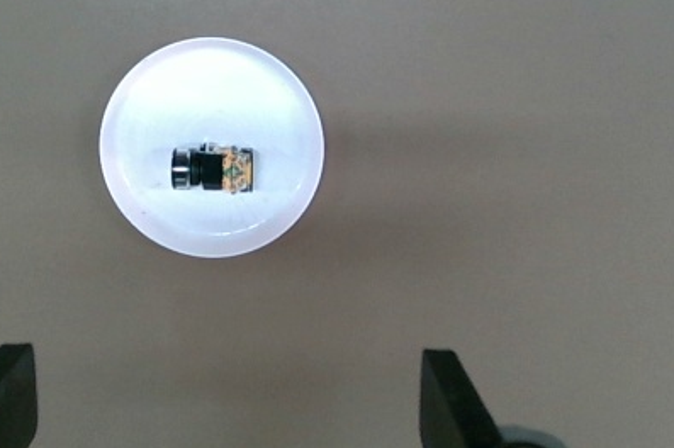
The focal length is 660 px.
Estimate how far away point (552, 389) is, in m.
0.590
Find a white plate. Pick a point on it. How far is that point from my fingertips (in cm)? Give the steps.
Where the fingertips would meet: pixel (234, 365), depth: about 16.4 cm
White plate: pixel (218, 90), depth: about 54.8 cm
Forward = object depth - fingertip depth = 54.8 - 16.4 = 38.4 cm
Right of the fingertips: about -3.9 cm
Down from the fingertips: about -9.0 cm
Total distance = sqrt(forward^2 + right^2 + down^2) = sqrt(38.4^2 + (-3.9)^2 + (-9.0)^2) = 39.6 cm
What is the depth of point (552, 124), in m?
0.557
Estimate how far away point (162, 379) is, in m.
0.588
